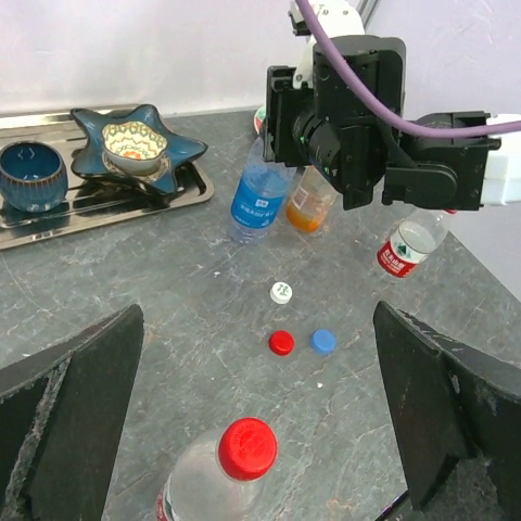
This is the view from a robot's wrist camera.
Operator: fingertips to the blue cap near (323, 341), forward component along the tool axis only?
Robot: Approximately 7.9 inches
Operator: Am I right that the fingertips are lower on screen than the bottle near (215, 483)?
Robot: No
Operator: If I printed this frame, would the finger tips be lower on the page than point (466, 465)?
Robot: No
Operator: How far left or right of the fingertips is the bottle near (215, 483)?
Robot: Left by 1.1 inches
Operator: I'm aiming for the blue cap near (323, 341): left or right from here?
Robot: Right
